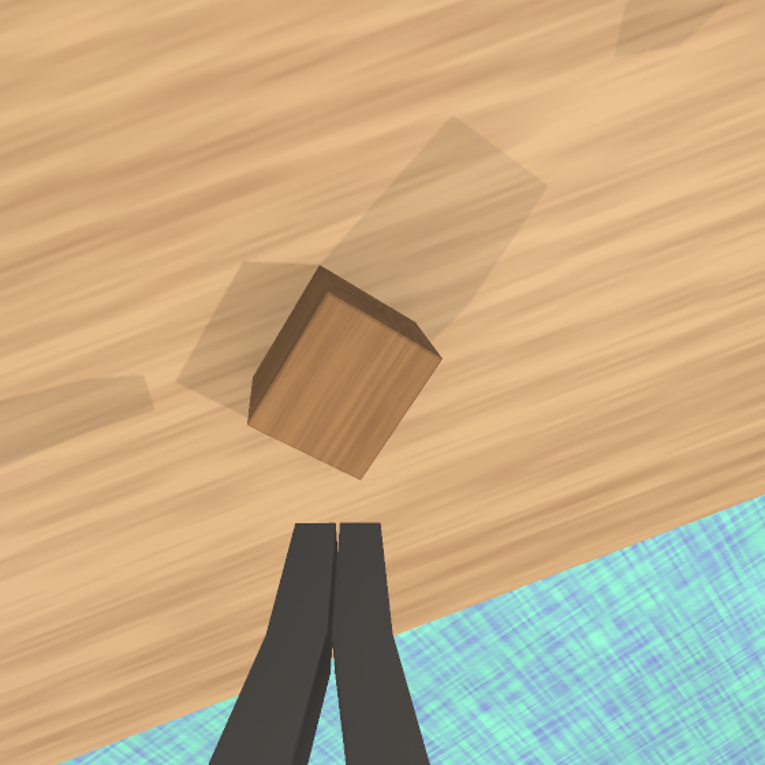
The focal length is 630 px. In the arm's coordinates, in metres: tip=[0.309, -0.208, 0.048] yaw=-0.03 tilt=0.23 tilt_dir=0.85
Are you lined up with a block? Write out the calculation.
Block: at (340, 374)
Where the gripper would land: (322, 428)
Offset right in the picture ~ 0.006 m
Offset up in the picture ~ 0.017 m
Picture right, in the arm's axes = (cos(yaw), sin(yaw)) = (cos(-0.03), sin(-0.03)) = (1.000, -0.030)
Picture up, in the arm's axes = (-sin(yaw), cos(yaw)) = (0.030, 1.000)
Move = offset right * picture right + offset up * picture up = 0.006 * (1.000, -0.030) + 0.017 * (0.030, 1.000) = (0.007, 0.017) m
Target = tip + move = (0.309, -0.208) + (0.007, 0.017) = (0.316, -0.191) m
Length of the move = sqrt(0.007**2 + 0.017**2) = 0.018 m
Lined up (within 0.02 m)? 0.018 < 0.02, so yes
